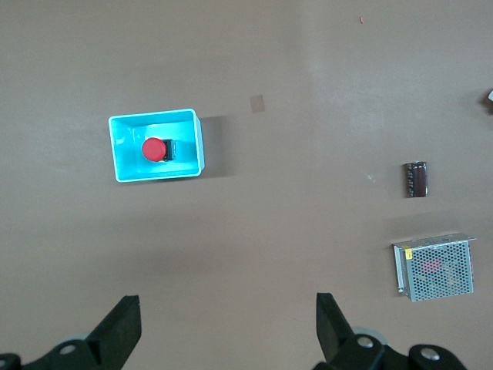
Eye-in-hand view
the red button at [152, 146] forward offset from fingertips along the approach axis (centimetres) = 32.1
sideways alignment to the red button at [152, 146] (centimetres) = left: 14.3
